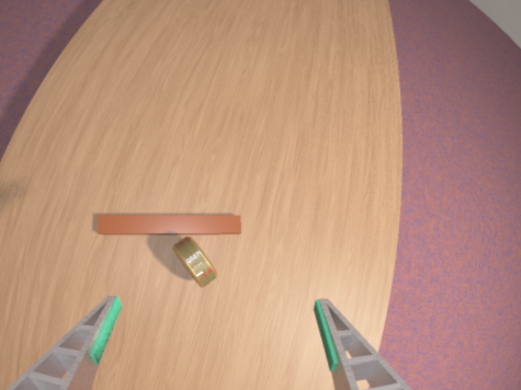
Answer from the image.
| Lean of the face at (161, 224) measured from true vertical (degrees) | 90 |
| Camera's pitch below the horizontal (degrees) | 68 |
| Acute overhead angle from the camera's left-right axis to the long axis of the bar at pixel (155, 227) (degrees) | 3 |
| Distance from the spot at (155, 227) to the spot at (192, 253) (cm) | 10 |
